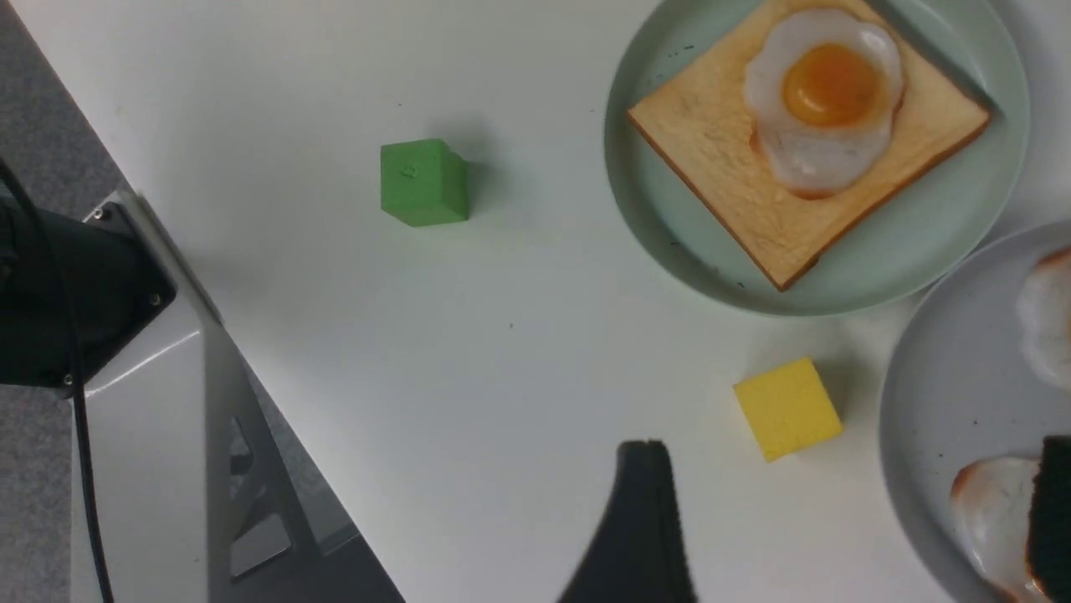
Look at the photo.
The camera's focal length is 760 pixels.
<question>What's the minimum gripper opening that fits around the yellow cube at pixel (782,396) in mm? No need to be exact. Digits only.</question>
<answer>34</answer>
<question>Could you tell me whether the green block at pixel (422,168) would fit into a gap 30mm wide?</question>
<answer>no</answer>
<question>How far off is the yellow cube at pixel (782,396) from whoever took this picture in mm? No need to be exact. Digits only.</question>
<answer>323</answer>
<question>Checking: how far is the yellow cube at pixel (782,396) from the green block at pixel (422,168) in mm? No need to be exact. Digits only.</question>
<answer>209</answer>
